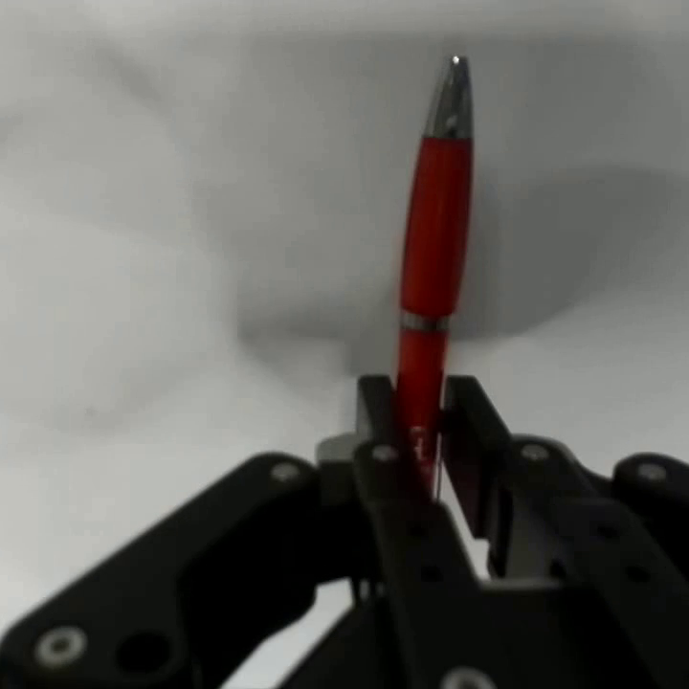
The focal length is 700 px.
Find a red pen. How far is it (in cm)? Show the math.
Location: (438, 216)
Edge pixels: (402, 268), (461, 275)
Span in pixels = sqrt((461 - 402)^2 + (275 - 268)^2) = 59 px
Actual span ≈ 1.4 cm
Distance from the camera = focal length * actual span / span in pixels = 700 * 1.4 / 59 = 16.6 cm
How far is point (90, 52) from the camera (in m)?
0.17
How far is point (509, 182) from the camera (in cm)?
17.5
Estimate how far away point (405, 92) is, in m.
0.17
